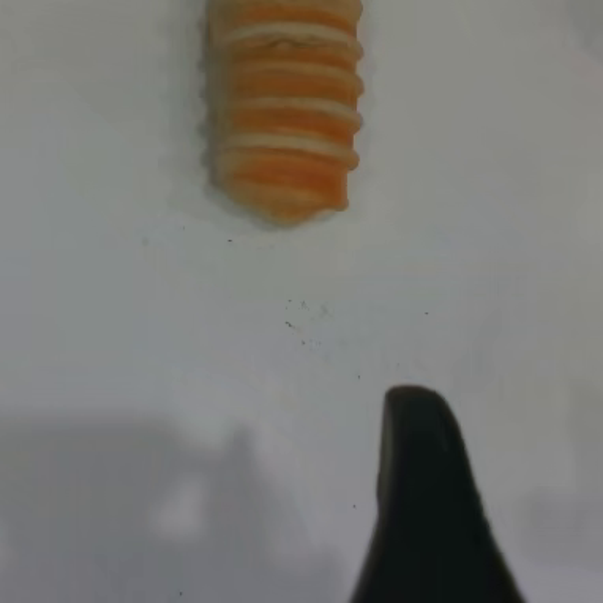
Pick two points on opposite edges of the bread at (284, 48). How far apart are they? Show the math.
Physical span ≈ 5.8 cm
Endpoints: (211, 51), (361, 46)
Apparent span = √((361 - 211)² + (51 - 46)²) = 150 px
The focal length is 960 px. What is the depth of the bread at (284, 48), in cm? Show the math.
Distance = focal length · physical span / apparent span = 960 · 5.8 / 150 = 37.1 cm
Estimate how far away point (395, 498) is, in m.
0.10
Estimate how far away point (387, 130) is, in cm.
40.3
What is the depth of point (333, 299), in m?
0.38
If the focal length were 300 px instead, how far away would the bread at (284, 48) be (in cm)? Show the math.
Distance = focal length · physical span / apparent span = 300 · 5.8 / 150 = 11.6 cm
